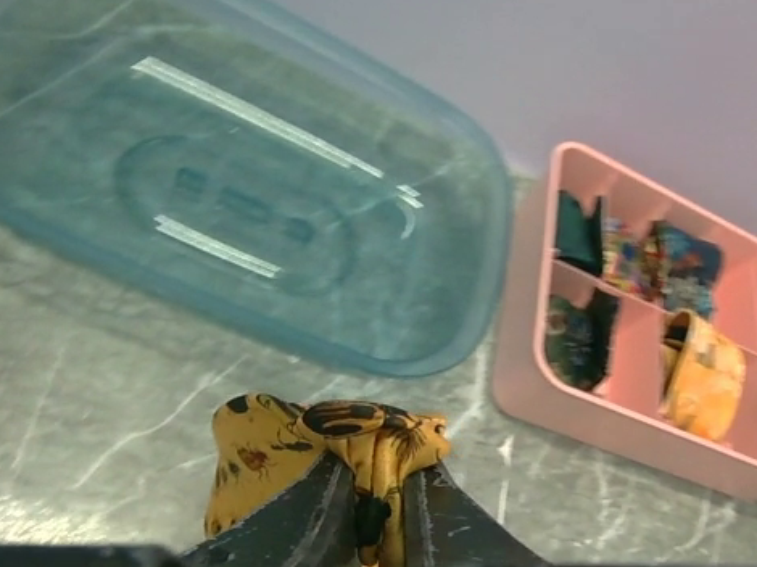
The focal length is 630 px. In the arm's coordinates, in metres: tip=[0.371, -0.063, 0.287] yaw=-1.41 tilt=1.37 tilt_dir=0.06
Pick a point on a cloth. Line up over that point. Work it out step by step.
Cloth: pixel (385, 429)
Where the gripper would land: (388, 443)
Error right in the picture ≈ -0.009 m
Error up in the picture ≈ -0.005 m (as if seen from straight overhead; perspective puts the point's pixel above the landing spot)
Picture right, in the arm's axes = (cos(yaw), sin(yaw)) = (cos(-1.41), sin(-1.41)) = (0.160, -0.987)
Picture up, in the arm's axes = (-sin(yaw), cos(yaw)) = (0.987, 0.160)
Move = error right × picture right + error up × picture up = -0.009 × (0.160, -0.987) + (-0.005) × (0.987, 0.160) = (-0.006, 0.008) m
Goal = tip + move = (0.371, -0.063) + (-0.006, 0.008) = (0.365, -0.055) m
Distance to move = √((-0.006)² + 0.008²) = 0.010 m
Lined up to begin with (within 0.02 m)? 0.010 < 0.02, so yes
